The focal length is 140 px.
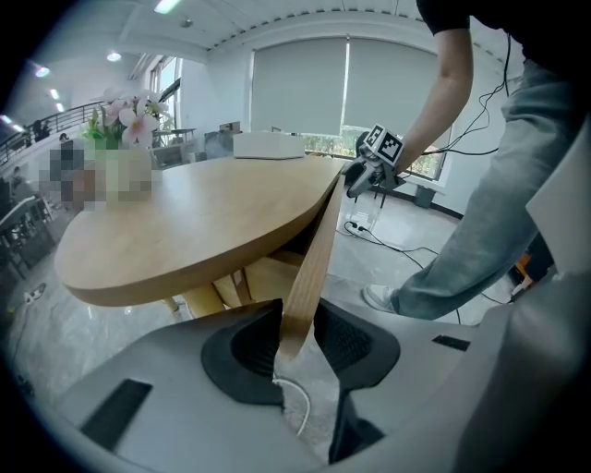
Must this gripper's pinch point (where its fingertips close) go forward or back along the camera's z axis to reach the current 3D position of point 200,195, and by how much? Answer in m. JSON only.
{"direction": "forward", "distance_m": 0.023}

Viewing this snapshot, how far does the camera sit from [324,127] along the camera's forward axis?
1929mm

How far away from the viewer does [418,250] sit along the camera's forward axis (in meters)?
0.79

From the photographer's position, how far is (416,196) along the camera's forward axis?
1.65 m

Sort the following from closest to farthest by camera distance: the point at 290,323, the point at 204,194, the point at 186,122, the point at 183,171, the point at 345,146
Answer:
1. the point at 290,323
2. the point at 204,194
3. the point at 183,171
4. the point at 345,146
5. the point at 186,122

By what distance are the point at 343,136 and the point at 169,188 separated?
8.156 ft

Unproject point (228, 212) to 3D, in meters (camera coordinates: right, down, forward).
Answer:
(-0.054, -0.018, 0.104)

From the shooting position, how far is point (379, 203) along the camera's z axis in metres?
1.51

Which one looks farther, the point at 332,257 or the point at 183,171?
the point at 332,257

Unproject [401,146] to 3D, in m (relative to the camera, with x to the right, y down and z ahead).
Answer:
(0.240, -0.201, 0.244)

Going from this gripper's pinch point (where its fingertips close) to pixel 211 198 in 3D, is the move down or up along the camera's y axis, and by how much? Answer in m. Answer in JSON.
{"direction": "up", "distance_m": 0.090}

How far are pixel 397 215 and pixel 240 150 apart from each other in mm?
1498

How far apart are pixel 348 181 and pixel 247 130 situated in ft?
9.38

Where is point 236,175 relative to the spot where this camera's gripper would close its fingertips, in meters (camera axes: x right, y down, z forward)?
(-0.108, -0.154, 0.106)

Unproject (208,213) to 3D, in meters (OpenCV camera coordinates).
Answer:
(-0.071, -0.016, 0.101)

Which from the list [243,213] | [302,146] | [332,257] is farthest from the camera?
[332,257]

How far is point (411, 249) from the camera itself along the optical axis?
801mm

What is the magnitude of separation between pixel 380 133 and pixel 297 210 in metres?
0.31

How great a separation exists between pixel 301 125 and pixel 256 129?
0.93 metres

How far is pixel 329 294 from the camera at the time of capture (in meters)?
0.55

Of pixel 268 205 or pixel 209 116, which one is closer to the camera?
pixel 268 205

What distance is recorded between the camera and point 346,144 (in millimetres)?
1963

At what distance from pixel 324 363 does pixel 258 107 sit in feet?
11.00

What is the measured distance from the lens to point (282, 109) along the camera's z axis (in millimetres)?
1954

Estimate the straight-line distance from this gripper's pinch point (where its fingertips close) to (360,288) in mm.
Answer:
571

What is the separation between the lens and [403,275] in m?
0.62
